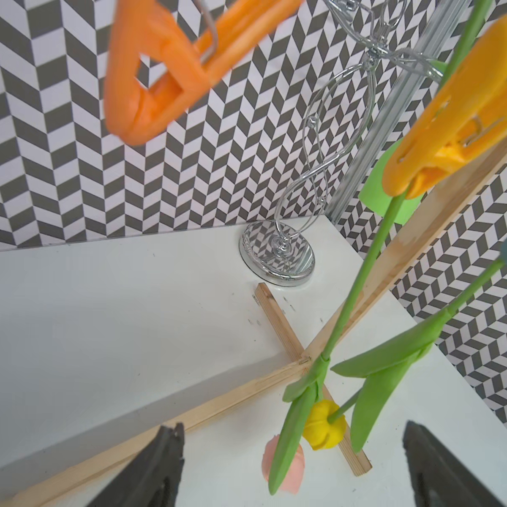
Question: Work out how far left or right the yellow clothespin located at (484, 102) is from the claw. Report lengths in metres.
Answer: right by 0.058

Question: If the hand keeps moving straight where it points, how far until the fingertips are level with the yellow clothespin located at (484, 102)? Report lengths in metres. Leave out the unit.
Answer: 0.030

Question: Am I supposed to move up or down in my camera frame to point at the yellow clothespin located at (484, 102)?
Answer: up

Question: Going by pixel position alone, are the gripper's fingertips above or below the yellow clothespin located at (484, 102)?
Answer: below

